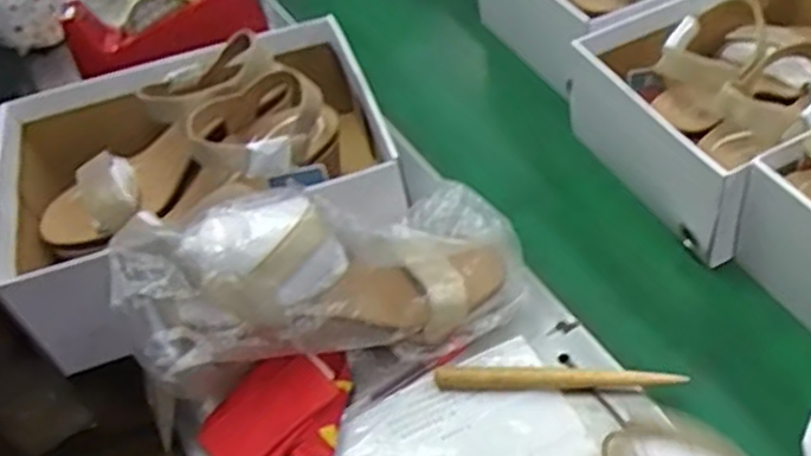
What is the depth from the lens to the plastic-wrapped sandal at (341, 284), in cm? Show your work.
Edge pixels: (111, 302), (522, 255)
Physical size parallel to the image plane ≈ 29.7 cm
Size in the image = √((522 - 111)² + (302 - 255)²) = 414 px
Focal length ≈ 800 px
Depth = focal length · physical size / size in the image = 800 · 29.7 / 414 = 57.4 cm
